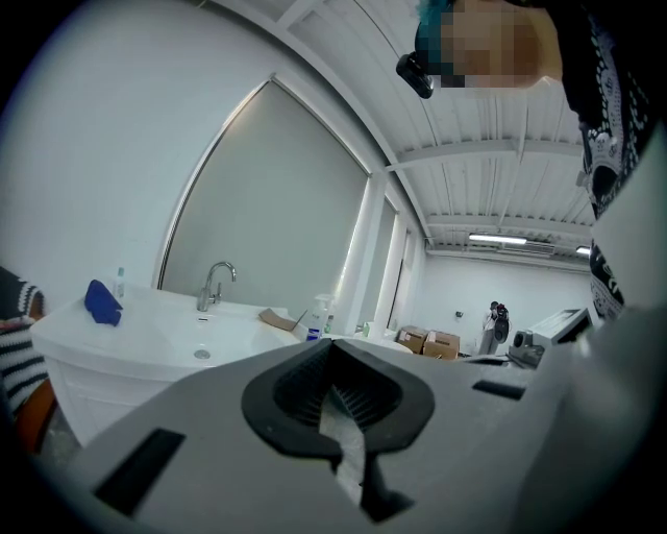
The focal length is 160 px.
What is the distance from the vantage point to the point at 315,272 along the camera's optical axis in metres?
1.47

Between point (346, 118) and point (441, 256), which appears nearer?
point (346, 118)

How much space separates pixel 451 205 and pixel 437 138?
1.71 meters

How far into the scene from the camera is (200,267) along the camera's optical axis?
0.76m

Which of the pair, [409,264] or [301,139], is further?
[409,264]

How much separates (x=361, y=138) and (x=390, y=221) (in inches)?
60.50

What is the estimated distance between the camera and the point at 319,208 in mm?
1420

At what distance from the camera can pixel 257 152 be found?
925 millimetres

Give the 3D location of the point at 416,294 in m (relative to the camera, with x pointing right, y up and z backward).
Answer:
(2.155, -0.784, -3.656)

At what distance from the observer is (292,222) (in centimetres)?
121.9

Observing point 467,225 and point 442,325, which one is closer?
point 467,225

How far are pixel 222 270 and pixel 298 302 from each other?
0.69m

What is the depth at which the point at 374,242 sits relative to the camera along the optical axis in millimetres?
1925

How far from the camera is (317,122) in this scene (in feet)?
4.17

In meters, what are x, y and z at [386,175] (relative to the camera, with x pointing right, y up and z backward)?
(0.783, 1.258, -2.003)

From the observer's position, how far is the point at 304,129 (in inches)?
46.41

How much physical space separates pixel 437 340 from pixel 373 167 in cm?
304.7
